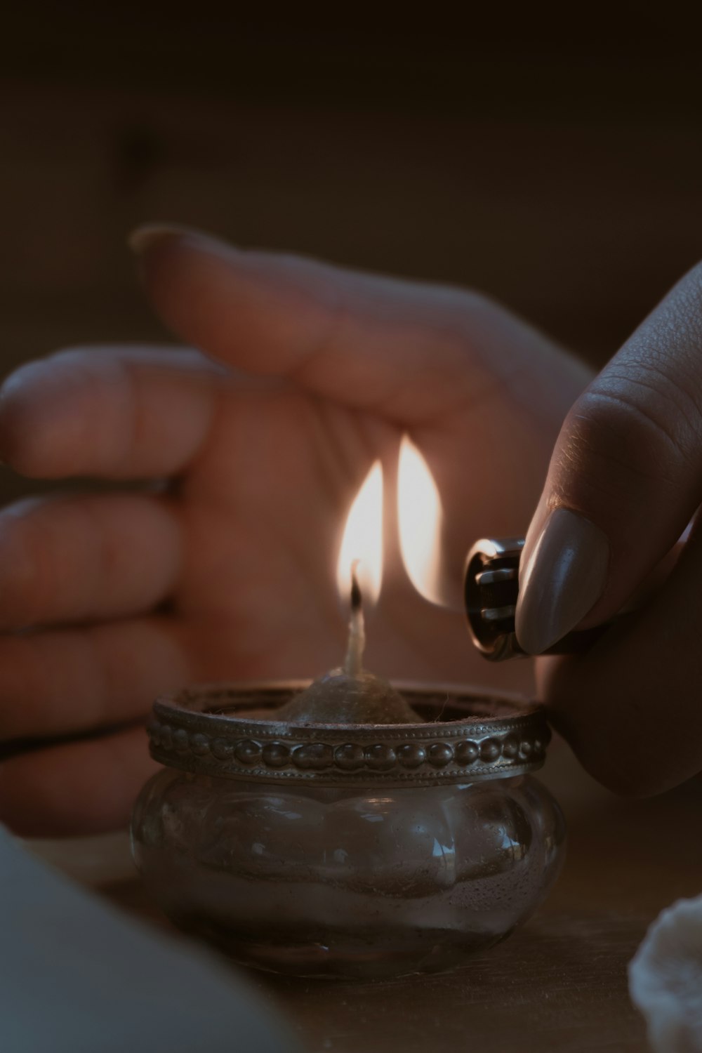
The ribbed glass jar at column 347, row 854 — real length?

About 5.4 cm.

The beaded metal rim at column 347, row 747, length end to end?

About 5.1 cm.

So how far away from us is the ribbed glass jar at column 347, row 854 in this picture?

About 21.2 cm.

Distance of the beaded metal rim at column 347, row 747 relative to the ribbed glass jar at column 347, row 854?

About 1.3 cm.

how far away is the beaded metal rim at column 347, row 747 from the camera in this shot

About 21.5 cm.

